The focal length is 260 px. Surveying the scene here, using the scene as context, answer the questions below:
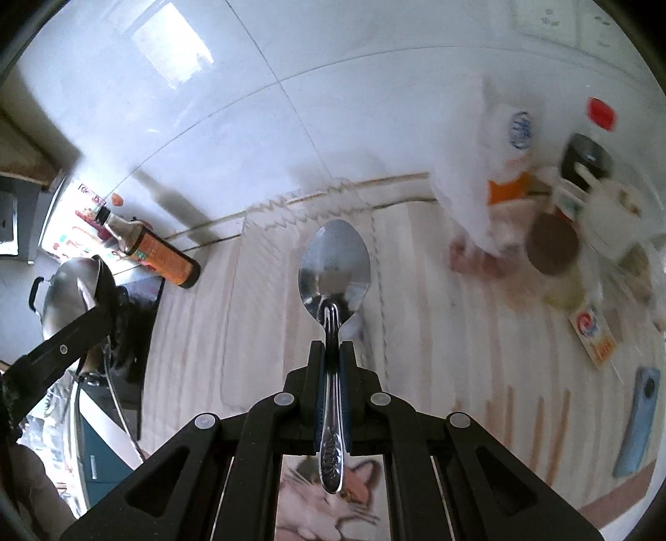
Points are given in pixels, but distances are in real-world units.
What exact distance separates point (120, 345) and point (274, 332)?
403 mm

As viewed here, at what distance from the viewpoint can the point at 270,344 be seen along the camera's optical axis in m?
0.343

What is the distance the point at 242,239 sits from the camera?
450 millimetres

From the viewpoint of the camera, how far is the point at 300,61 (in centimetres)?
18.1

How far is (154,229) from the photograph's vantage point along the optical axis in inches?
18.31

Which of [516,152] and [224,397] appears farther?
[224,397]

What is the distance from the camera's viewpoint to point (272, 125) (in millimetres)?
256

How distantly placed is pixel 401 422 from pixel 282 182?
34.8 centimetres

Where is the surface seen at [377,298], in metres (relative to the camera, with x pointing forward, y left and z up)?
(0.317, -0.057, -0.022)

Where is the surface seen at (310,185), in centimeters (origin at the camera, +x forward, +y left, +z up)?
(34.9, 3.1, 13.6)

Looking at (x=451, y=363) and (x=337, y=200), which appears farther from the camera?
(x=337, y=200)

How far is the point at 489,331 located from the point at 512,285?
0.063m

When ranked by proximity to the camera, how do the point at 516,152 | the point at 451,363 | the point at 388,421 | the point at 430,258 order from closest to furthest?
the point at 388,421
the point at 516,152
the point at 451,363
the point at 430,258

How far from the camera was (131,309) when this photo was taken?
46.7cm

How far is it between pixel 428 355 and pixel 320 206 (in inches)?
10.14

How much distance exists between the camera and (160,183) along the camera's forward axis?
1.110 feet

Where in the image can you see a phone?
[639, 420]

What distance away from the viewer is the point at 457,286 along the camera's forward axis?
287 mm
